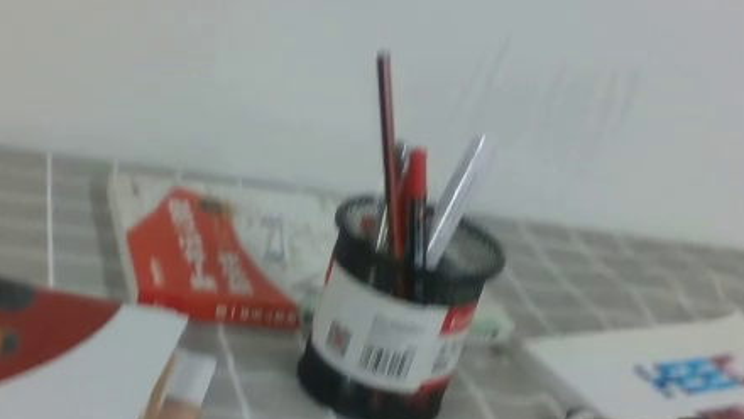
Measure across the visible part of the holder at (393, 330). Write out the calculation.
True span ≈ 7.6 cm
Opposite edges: (322, 297), (465, 334)
Span in pixels = sqrt((465 - 322)^2 + (334 - 297)^2) = 148 px
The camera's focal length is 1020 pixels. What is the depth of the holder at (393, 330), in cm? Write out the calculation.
Depth = focal length * true span / span in pixels = 1020 * 7.6 / 148 = 52.4 cm
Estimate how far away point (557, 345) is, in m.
0.651
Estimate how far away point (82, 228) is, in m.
0.677
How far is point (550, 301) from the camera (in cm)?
73.2
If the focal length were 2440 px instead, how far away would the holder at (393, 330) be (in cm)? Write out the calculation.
Depth = focal length * true span / span in pixels = 2440 * 7.6 / 148 = 125.3 cm
